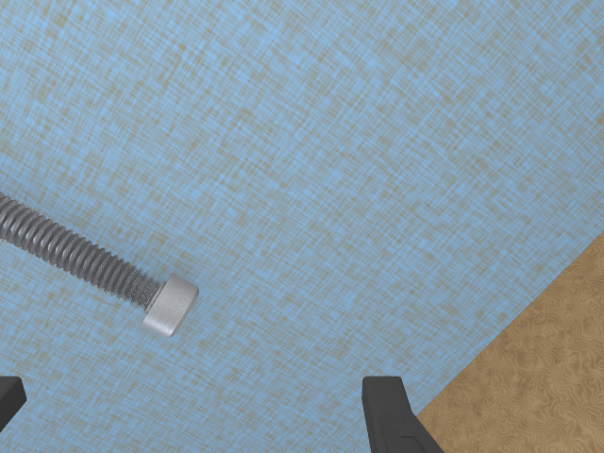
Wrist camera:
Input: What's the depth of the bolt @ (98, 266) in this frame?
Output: 8.3 inches
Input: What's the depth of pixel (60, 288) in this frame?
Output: 9.4 inches
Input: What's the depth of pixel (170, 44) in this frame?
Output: 7.8 inches
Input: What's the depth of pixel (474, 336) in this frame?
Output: 10.1 inches
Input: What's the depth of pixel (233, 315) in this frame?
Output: 9.8 inches
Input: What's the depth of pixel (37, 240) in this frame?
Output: 8.1 inches
